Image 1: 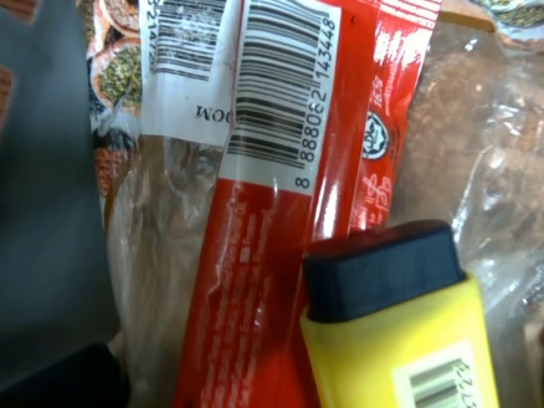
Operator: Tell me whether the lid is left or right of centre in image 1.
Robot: right
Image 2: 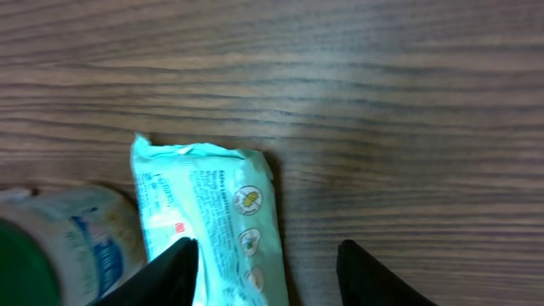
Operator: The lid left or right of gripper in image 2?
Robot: left
